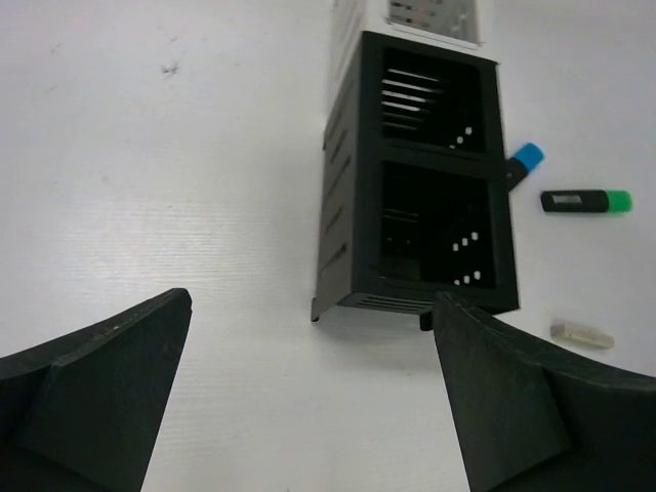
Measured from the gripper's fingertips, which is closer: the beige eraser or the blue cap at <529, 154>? The beige eraser.
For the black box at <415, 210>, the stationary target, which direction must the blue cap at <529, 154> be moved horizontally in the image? Left.
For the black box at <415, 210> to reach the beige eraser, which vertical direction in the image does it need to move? Down.
